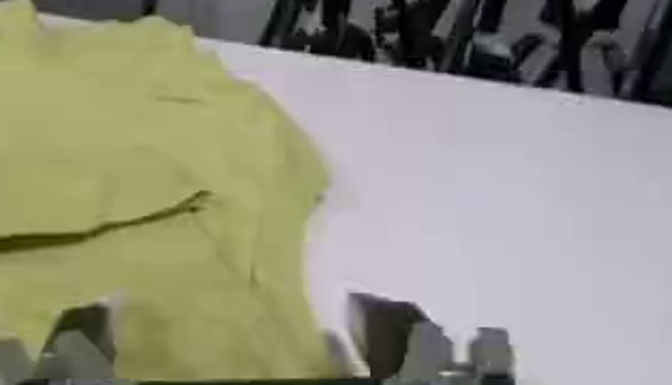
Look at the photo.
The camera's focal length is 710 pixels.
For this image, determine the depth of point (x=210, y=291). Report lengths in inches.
From the lens, point (x=210, y=291) is about 9.9 in away.
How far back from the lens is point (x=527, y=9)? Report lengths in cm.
Point (x=527, y=9) is at a depth of 132.8 cm.
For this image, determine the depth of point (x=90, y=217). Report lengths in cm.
Relative to the camera, point (x=90, y=217) sits at a depth of 27.7 cm.
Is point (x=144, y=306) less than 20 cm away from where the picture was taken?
No.
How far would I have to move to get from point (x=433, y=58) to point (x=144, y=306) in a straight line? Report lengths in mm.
The Euclidean distance from point (x=433, y=58) to point (x=144, y=306) measures 967 mm.
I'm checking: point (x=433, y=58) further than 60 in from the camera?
No.
